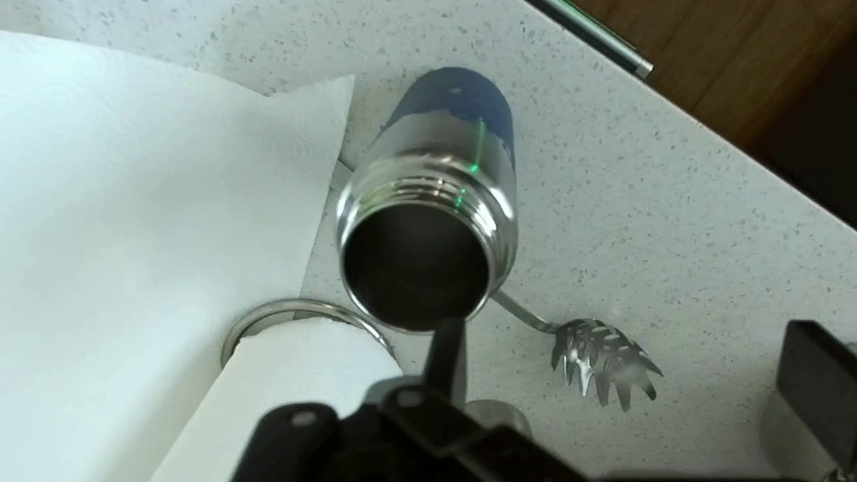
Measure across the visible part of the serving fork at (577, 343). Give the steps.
Actual size ≈ 4.7 cm
Opposite edges: (558, 368), (596, 319)
Size in the image = √((596 - 558)² + (368 - 319)²) = 62 px
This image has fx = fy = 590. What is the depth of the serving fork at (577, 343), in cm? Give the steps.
Distance from the camera = focal length × actual size / size in the image = 590 × 4.7 / 62 = 44.7 cm
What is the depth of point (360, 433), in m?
0.112
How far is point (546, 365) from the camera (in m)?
0.477
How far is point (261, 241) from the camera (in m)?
0.406
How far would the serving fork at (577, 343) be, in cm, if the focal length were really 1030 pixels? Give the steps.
Distance from the camera = focal length × actual size / size in the image = 1030 × 4.7 / 62 = 78.1 cm
